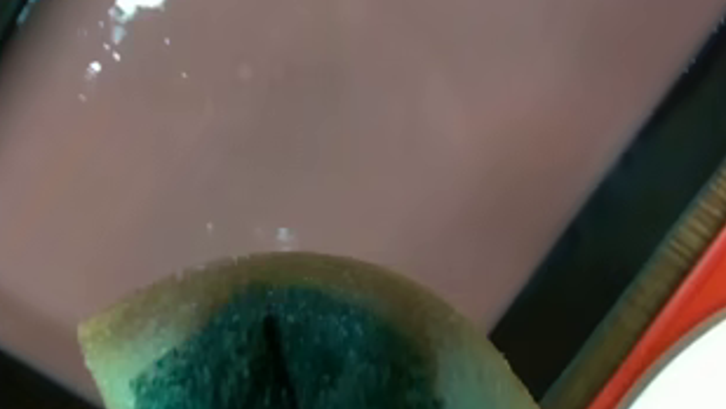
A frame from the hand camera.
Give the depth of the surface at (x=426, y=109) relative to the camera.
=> approximately 23.0 cm
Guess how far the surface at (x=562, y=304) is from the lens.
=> approximately 23.5 cm
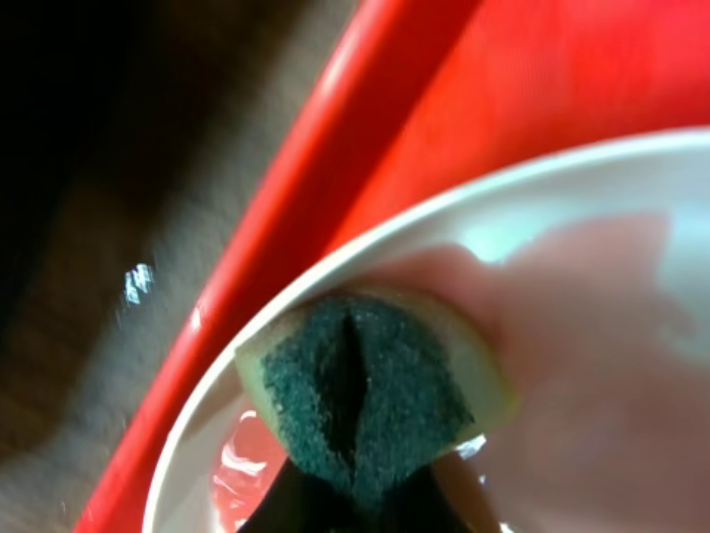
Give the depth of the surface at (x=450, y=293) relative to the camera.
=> approximately 8.4 cm
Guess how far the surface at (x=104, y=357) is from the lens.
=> approximately 10.4 cm
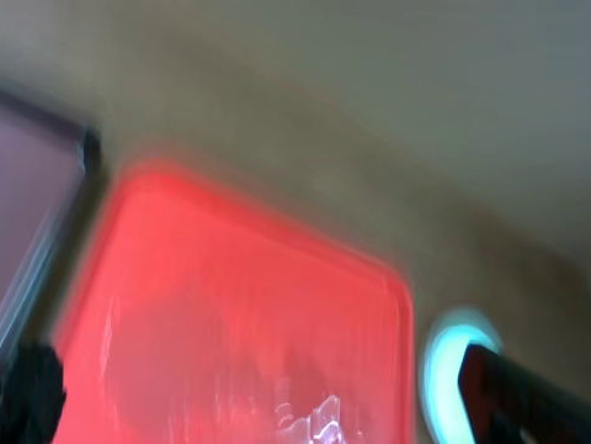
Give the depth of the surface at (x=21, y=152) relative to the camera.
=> approximately 31.8 cm
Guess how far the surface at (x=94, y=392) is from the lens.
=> approximately 30.3 cm
